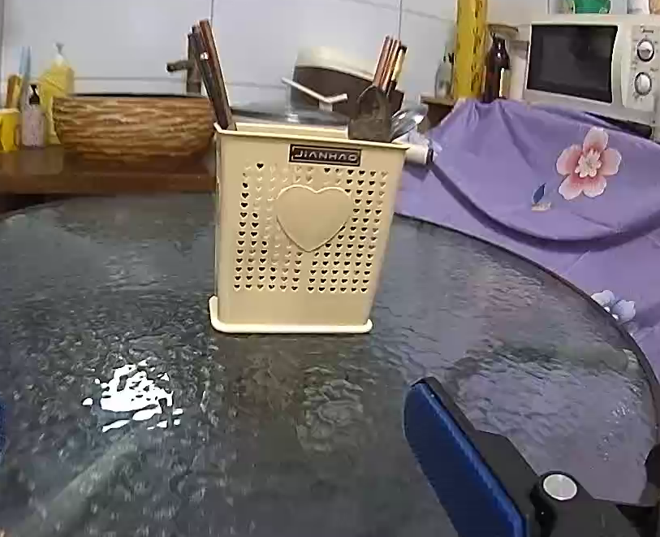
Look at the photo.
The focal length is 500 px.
> Give the 3D distance separating the cream perforated utensil holder at (303, 228) and the woven basin at (127, 127). (in millimetres)
680
> Give the 3D distance separating the spoon at (374, 110) and the microwave at (597, 62). (in millimetres)
939
> Give the 3D distance separating the spot at pixel (118, 293) and the spot at pixel (428, 534). (in millimetres)
332
> Give the 3D distance separating the spot at pixel (6, 184) and the spot at pixel (192, 459). (in millimetres)
813
> Give the 3D distance separating the spot at pixel (429, 396) and the spot at pixel (453, 16). (in millimetres)
1701
> Please tell me the depth of the spoon at (374, 110) as seen from the camera. (in millimetres)
389
> Okay, the spot at pixel (429, 396) versus the spot at pixel (244, 2): which one's closer to the camera?
spot at pixel (429, 396)
> What's the camera's distance to the cream perforated utensil holder at (303, 228) in millimetres?
365
